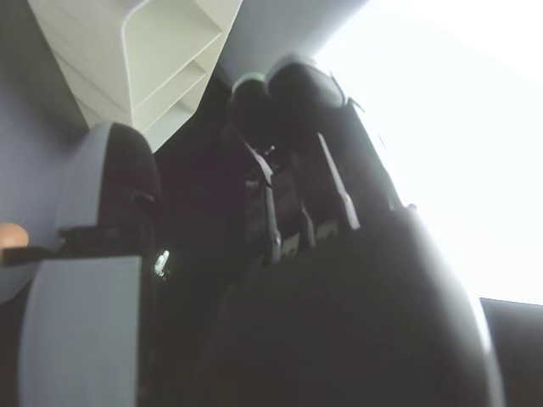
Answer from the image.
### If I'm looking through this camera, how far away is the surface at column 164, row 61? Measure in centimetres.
Approximately 23.3 cm.

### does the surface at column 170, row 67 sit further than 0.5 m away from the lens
nope

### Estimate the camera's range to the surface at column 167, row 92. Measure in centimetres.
Looks like 30.2 cm.

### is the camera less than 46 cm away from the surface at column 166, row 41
yep

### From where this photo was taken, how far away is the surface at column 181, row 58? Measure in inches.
9.4 in, roughly.

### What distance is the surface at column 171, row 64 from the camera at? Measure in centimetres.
I'd estimate 23.5 cm.

